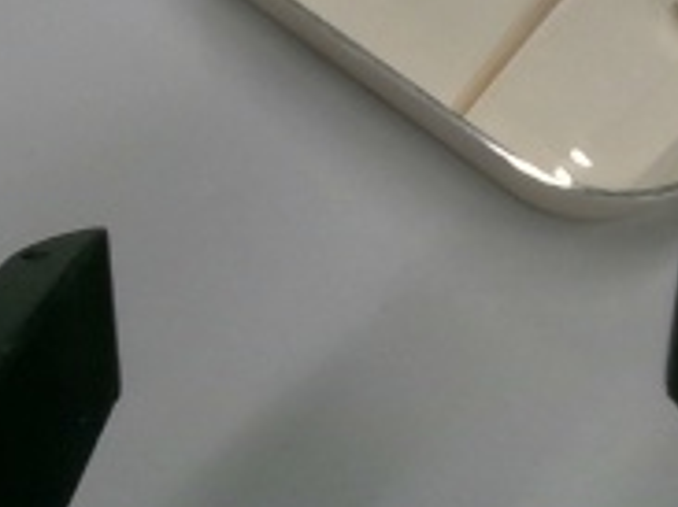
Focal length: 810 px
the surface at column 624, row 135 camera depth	0.188 metres
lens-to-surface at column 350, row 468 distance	0.146 metres
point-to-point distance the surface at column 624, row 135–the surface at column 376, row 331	0.078 metres
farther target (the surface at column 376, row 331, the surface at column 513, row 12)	the surface at column 513, row 12
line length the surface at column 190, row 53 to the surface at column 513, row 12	0.083 metres
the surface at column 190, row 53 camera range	0.197 metres
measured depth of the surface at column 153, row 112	0.187 metres
